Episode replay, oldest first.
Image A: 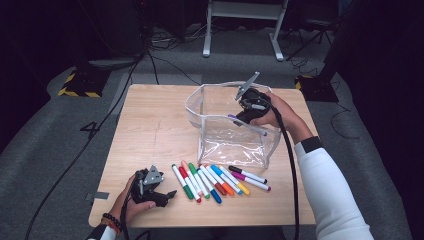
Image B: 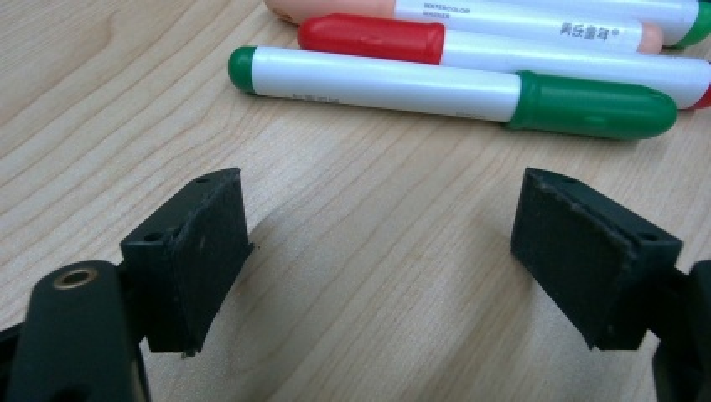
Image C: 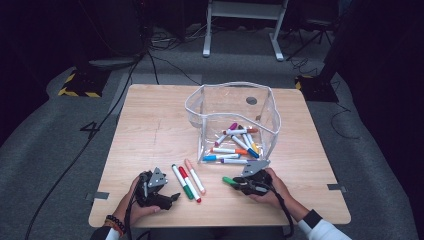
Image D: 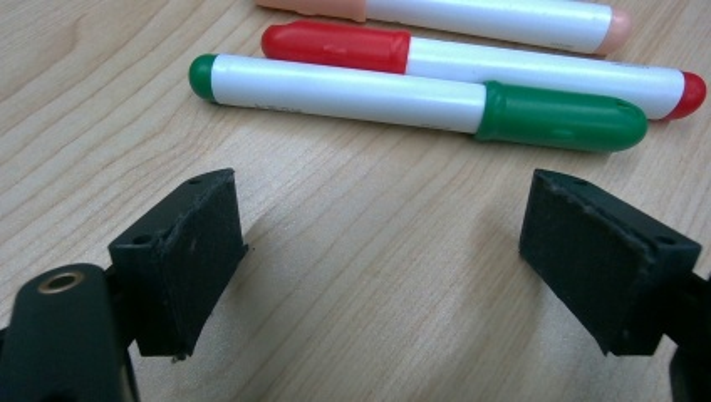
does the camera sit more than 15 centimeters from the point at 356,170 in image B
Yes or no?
no
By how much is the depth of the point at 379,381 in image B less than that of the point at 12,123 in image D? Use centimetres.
3.0 centimeters
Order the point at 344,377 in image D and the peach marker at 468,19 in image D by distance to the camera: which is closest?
the point at 344,377 in image D
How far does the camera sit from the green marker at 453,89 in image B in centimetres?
approximately 10.8 centimeters
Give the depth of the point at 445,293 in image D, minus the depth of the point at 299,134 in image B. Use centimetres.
-2.1 centimeters
